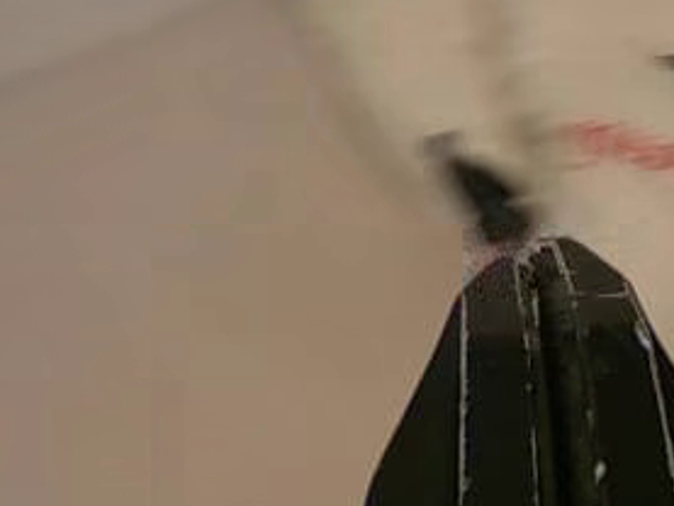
As far as I can tell, the spot at pixel (x=670, y=139) is 52.3 cm from the camera.
The distance separating the spot at pixel (x=670, y=139) and the spot at pixel (x=246, y=52) is roughly 44.8 cm.
The distance from the spot at pixel (x=531, y=349) to the spot at pixel (x=609, y=154) is 46.5 cm.
The spot at pixel (x=660, y=499) is at a depth of 6.9 cm.
From where the picture was taken, the spot at pixel (x=646, y=436) is about 7.3 cm away.
